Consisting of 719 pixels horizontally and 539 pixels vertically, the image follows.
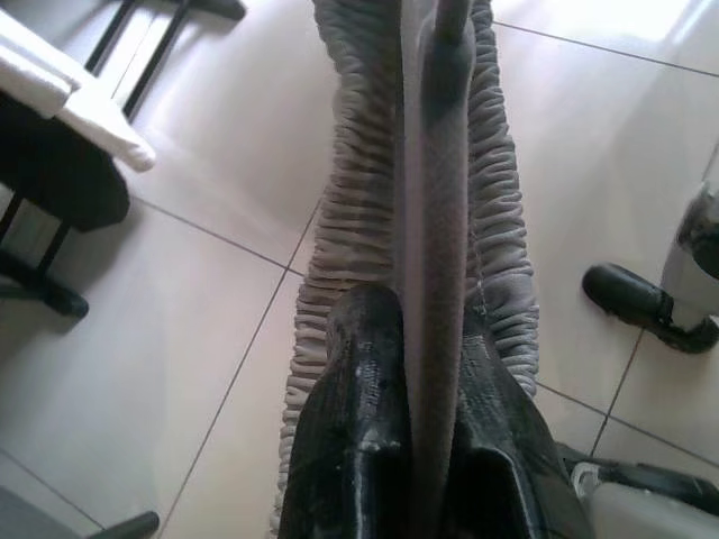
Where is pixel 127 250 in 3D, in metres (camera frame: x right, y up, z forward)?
(-0.465, 0.033, 0.899)

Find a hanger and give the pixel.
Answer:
(433,203)

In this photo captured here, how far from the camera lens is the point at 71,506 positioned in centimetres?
84.4

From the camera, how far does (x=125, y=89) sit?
992 millimetres

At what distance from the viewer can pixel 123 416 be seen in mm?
842

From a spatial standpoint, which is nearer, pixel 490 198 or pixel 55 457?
pixel 490 198

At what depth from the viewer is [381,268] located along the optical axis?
0.12 m

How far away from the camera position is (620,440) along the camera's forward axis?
0.61 metres

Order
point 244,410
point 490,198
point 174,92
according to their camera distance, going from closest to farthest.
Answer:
point 490,198 → point 244,410 → point 174,92

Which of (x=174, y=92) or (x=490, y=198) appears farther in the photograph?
(x=174, y=92)

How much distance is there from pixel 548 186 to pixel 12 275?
40.32 inches

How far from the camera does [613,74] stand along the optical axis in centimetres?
70.8

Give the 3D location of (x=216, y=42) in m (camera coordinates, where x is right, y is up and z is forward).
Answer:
(-0.298, 0.467, 0.931)

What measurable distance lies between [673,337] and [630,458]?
17.5 centimetres

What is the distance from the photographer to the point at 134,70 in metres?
1.00

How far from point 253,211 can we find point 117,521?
2.027ft

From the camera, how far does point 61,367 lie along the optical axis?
894 mm

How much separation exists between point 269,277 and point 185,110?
40.7 cm
